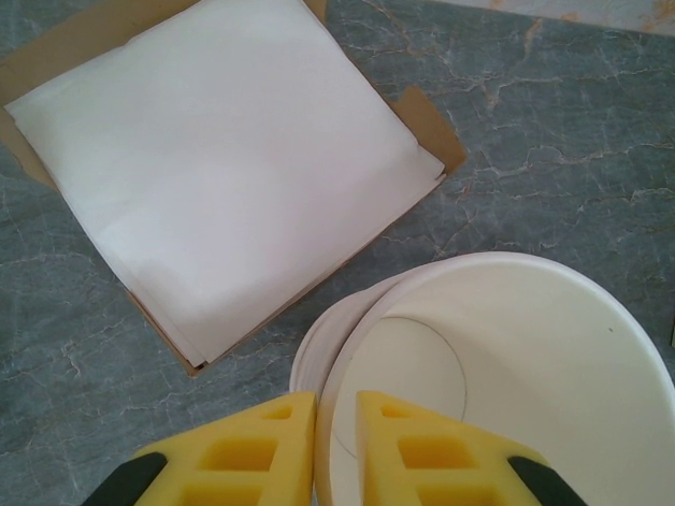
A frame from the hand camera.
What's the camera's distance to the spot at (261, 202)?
Somewhere near 265mm.
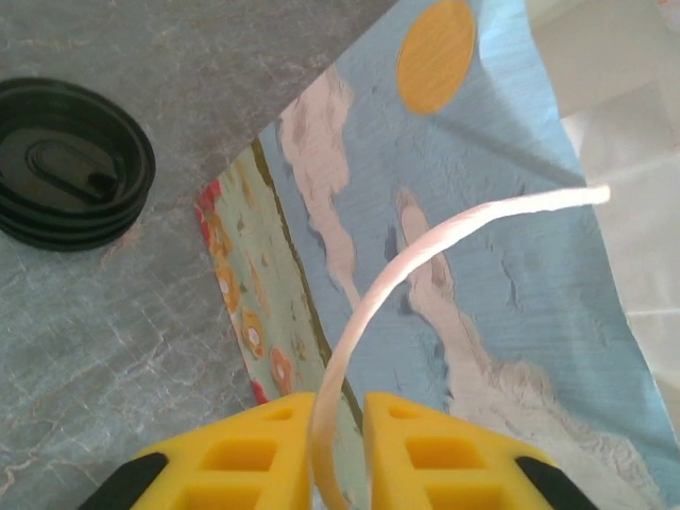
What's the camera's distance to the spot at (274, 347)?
Somewhere near 258mm.
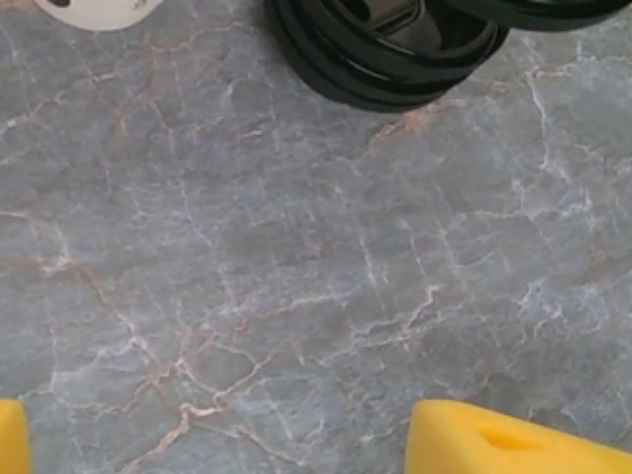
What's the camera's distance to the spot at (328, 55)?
Somewhere near 273mm.
